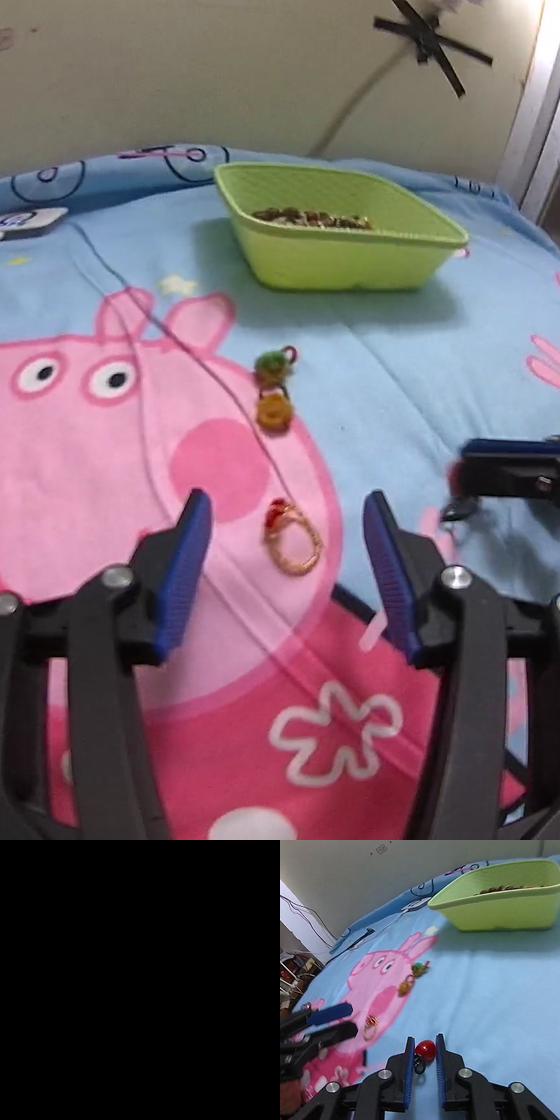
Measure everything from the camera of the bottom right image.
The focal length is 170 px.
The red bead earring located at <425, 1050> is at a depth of 4.5 in.
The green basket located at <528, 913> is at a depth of 5.2 in.
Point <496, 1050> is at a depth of 3.7 in.
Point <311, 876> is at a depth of 20.0 in.
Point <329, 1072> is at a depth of 6.8 in.
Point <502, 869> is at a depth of 8.9 in.
